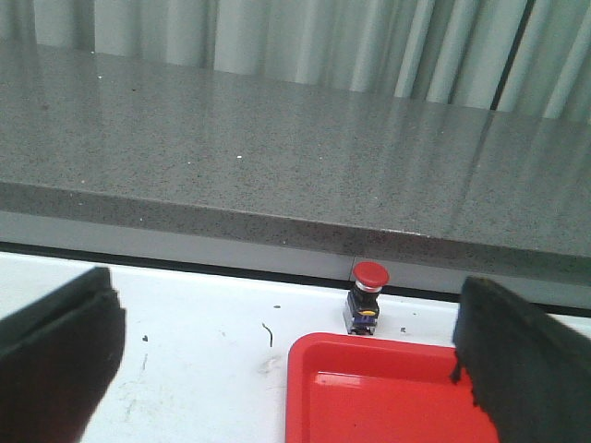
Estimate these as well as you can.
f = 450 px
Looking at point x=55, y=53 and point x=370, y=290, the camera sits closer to point x=370, y=290.
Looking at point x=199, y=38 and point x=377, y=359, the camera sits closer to point x=377, y=359.
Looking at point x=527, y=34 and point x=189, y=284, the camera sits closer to point x=189, y=284.
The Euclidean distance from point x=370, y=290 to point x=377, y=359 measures 7.0 centimetres.
